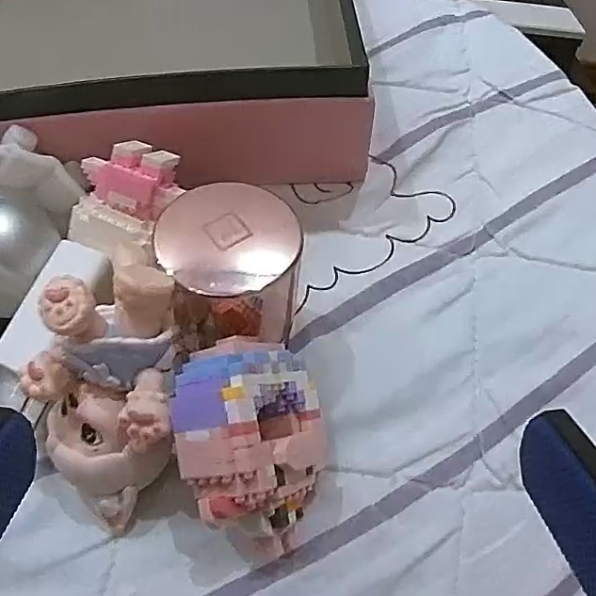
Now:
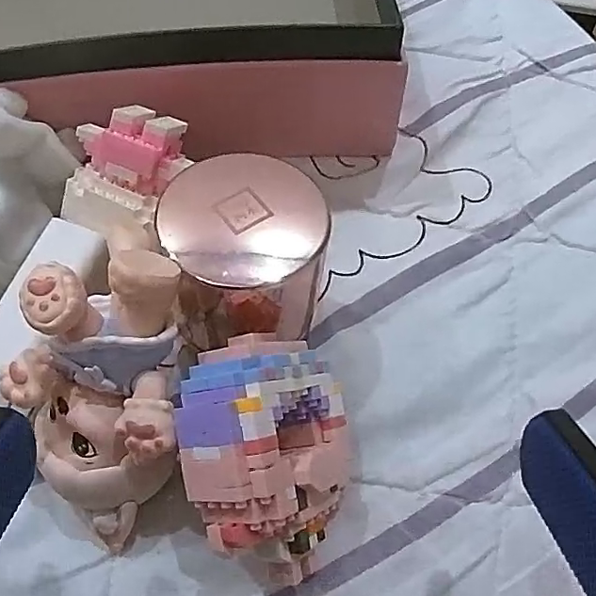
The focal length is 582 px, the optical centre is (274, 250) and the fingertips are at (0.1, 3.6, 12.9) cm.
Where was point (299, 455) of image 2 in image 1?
[278, 440]
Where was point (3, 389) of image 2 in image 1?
[22, 386]
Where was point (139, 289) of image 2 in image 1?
[140, 297]
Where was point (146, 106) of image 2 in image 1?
[143, 141]
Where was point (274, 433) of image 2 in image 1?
[255, 419]
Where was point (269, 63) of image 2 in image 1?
[251, 102]
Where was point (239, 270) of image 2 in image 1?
[225, 282]
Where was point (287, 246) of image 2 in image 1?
[268, 263]
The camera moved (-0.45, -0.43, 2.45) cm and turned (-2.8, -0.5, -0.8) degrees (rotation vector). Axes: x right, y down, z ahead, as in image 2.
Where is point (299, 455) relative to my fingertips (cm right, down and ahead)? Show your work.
In image 1: (278, 440)
Lens distortion: small
Without the rotation = (278, 440) rotated by (2.8, 0.5, 0.8) degrees = (281, 409)
Parallax in y = 409 - 455 = -46 px
Pixels from centre = 409 - 250 = 159 px
Depth = (focal length * move down - pixels from centre * move ahead) / parallax = (582 * (-0.43) - 159 * 2.45) / (-46) = (-250.26 - 389.55) / (-46) = -639.81 / (-46) = 13.9 cm
Right of the camera ~ 0.6 cm
Down from the camera ~ 5.1 cm
Offset = (right, down, depth) - fingertips = (0.6, 5.1, 13.9) - (0.1, 3.6, 12.9) = (0.5, 1.5, 1.0) cm
Between the fingers? maybe
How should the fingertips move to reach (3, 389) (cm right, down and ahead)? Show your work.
In image 1: (22, 386)
Lens distortion: large, but it has little effect on this depth
Without the rotation = (22, 386) rotated by (2.8, 0.5, 0.8) degrees = (29, 352)
Parallax in y = 352 - 389 = -37 px
Pixels from centre = 352 - 250 = 102 px
Depth = (focal length * move down - pixels from centre * move ahead) / parallax = (582 * (-0.43) - 102 * 2.45) / (-37) = (-250.26 - 249.9) / (-37) = -500.16 / (-37) = 13.5 cm
Right of the camera ~ -7.0 cm
Down from the camera ~ 3.6 cm
Offset = (right, down, depth) - fingertips = (-7.0, 3.6, 13.5) - (0.1, 3.6, 12.9) = (-7.1, 0.0, 0.6) cm
Between the fingers? no
